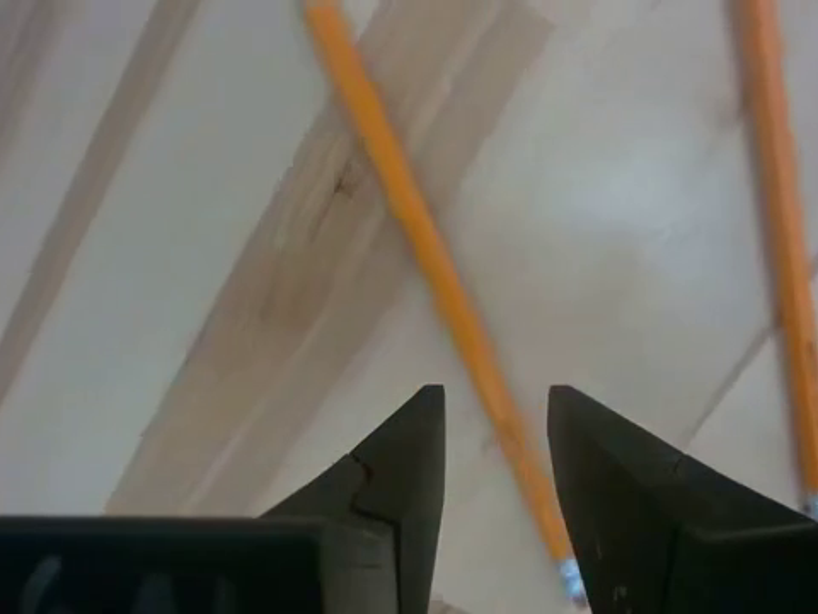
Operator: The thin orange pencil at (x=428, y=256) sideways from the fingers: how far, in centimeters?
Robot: left: 1.5 cm
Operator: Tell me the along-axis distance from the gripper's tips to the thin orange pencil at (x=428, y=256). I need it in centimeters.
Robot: approximately 4.2 cm
